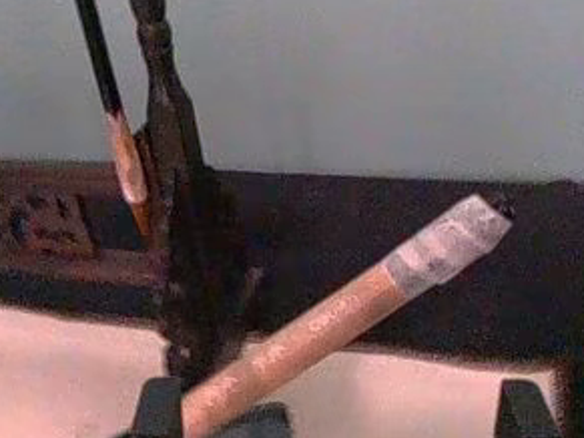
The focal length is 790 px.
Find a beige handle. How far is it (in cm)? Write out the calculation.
Location: (472, 228)
Opposite edges: (325, 300), (352, 340)
Apparent size = √((352 - 325)² + (340 - 300)²) = 48 px
Physical size ≈ 1.3 cm
Distance from the camera = focal length × physical size / apparent size = 790 × 1.3 / 48 = 21.4 cm
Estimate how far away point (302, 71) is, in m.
0.47
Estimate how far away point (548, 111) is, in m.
0.44
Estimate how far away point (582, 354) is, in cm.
33.7
